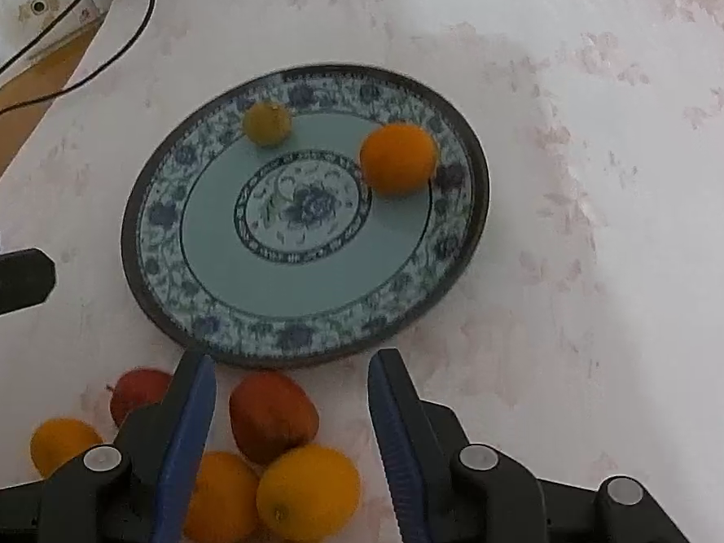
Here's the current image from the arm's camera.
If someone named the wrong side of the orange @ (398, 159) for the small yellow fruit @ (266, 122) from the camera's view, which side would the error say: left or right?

right

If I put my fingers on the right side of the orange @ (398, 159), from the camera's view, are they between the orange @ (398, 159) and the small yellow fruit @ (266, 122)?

no

